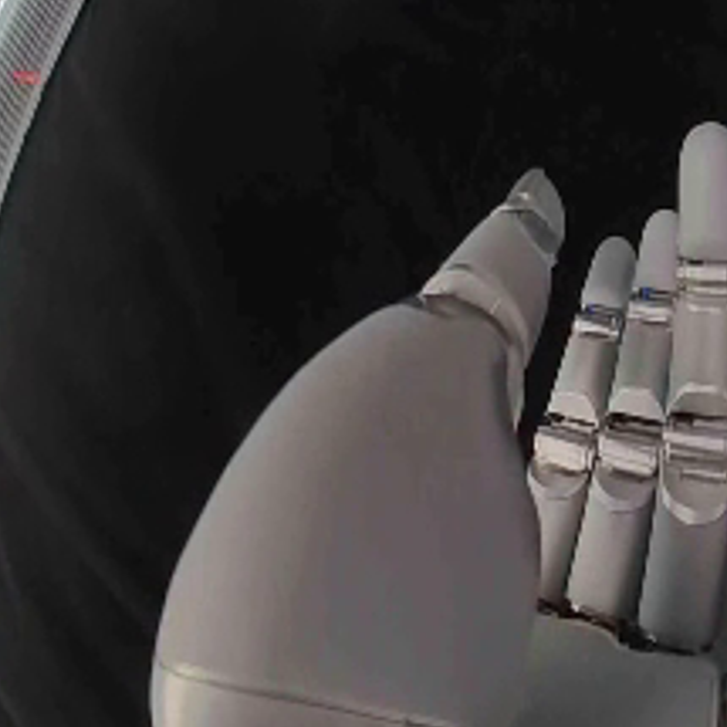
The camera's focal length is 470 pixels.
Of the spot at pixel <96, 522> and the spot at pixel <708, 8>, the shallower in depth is the spot at pixel <708, 8>.
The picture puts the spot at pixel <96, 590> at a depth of 74.8 centimeters.
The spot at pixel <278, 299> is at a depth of 67.1 centimeters.
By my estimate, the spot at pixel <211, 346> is 70.7 centimeters from the camera.
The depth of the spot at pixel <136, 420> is 74.8 centimeters.
